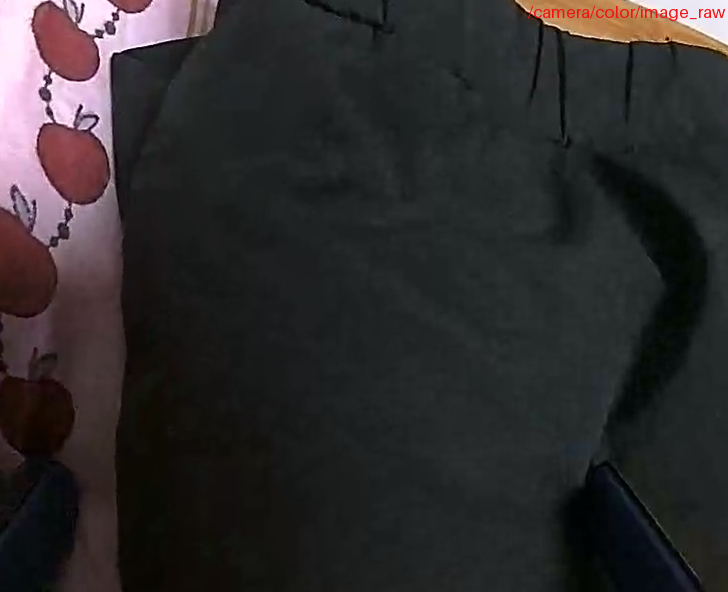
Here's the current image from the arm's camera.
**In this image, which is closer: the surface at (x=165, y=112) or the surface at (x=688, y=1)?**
the surface at (x=165, y=112)

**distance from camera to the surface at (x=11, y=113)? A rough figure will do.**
9 centimeters

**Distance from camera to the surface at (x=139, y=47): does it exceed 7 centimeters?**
yep

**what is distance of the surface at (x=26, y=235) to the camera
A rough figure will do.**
9 centimeters

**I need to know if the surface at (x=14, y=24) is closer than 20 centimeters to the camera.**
yep

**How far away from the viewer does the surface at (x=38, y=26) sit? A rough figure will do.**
10 centimeters

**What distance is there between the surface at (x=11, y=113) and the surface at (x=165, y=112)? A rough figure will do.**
3 centimeters

